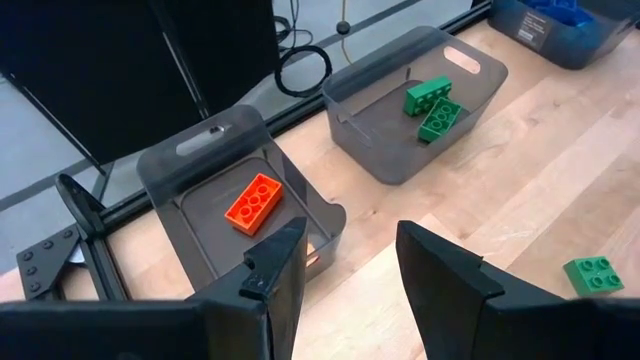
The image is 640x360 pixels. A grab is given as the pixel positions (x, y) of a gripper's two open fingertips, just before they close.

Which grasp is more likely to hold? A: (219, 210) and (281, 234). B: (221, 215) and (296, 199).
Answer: A

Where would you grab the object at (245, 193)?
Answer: [[224, 207], [293, 214]]

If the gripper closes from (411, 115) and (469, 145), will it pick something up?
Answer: Yes

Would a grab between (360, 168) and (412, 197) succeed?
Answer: No

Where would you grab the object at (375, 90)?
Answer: [[411, 147], [420, 178]]

